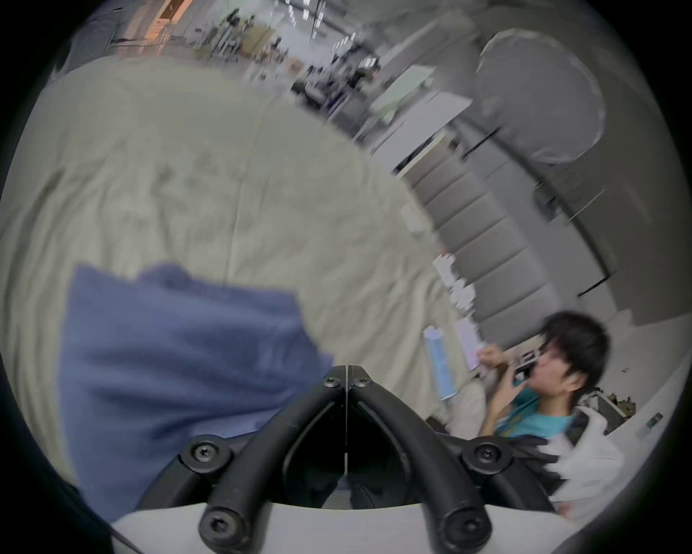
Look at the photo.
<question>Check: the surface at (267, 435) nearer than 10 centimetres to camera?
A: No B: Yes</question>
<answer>B</answer>
